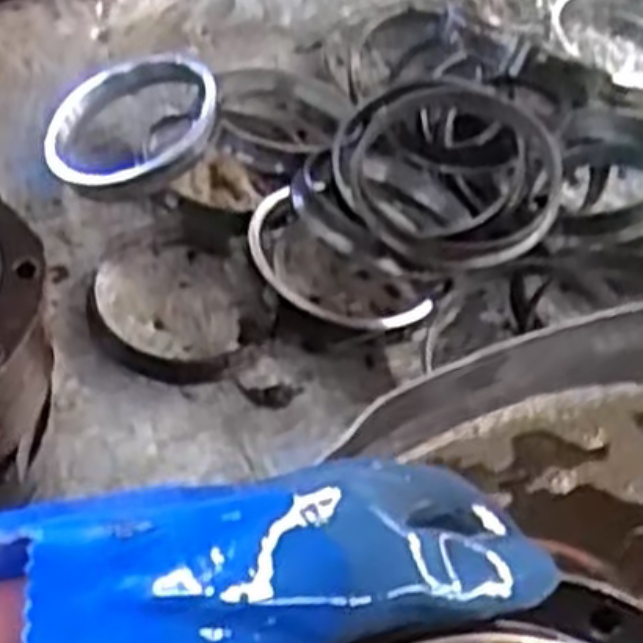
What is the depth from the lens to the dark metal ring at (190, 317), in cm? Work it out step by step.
Edges: (85, 311), (272, 311)
Physical size across the line of sight ≈ 16.9 cm
Apparent size = 272 − 85 = 187 px
Focal length ≈ 1130 px
Depth = focal length × physical size ÷ apparent size = 1130 × 16.9 ÷ 187 = 102.1 cm
